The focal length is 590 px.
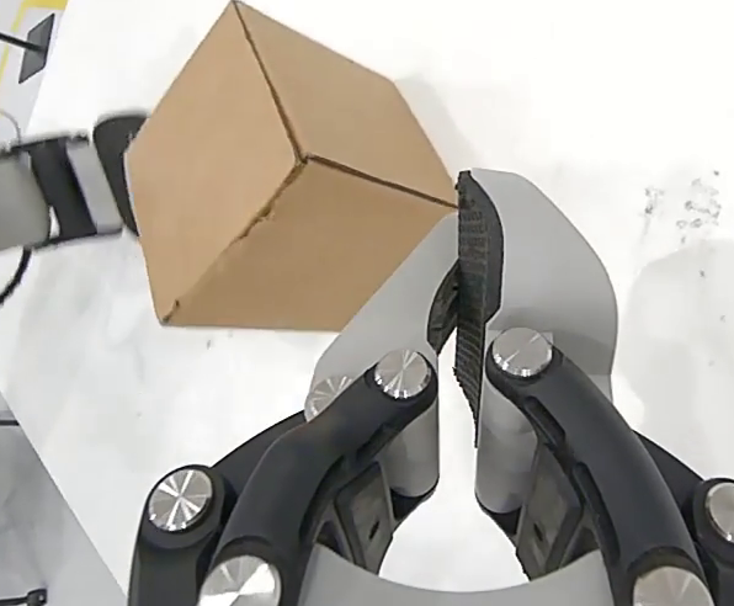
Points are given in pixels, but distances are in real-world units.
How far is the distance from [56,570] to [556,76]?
1998 mm

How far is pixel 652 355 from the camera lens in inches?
6.48

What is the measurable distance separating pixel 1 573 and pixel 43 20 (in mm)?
1926

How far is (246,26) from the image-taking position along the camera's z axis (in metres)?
0.186

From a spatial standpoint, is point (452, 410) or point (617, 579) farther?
point (452, 410)

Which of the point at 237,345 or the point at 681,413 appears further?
the point at 237,345

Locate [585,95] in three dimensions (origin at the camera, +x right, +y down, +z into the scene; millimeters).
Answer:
(71, -69, 181)

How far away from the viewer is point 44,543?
1.881 m

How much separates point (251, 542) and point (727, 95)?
0.531ft

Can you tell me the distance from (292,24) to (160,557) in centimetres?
28.9

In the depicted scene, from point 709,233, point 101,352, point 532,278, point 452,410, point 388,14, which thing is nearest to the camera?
point 532,278

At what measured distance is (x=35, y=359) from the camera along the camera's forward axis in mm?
496

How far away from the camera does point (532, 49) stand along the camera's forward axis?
0.197 metres

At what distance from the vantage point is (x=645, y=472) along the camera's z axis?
6.8 centimetres

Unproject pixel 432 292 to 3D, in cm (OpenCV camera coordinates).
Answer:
(1.0, -0.2, 10.2)

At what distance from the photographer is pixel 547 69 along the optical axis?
0.193 meters

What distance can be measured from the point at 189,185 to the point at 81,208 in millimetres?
107

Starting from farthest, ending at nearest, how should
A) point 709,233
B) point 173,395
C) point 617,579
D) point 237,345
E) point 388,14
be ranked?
point 173,395, point 237,345, point 388,14, point 709,233, point 617,579

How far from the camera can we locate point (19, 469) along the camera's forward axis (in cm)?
204.0

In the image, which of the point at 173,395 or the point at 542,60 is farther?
the point at 173,395

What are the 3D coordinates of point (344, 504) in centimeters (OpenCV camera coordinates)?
(-0.3, 2.5, 8.1)

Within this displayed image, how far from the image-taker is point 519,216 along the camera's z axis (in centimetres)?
9.9

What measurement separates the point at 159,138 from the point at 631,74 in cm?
16.4
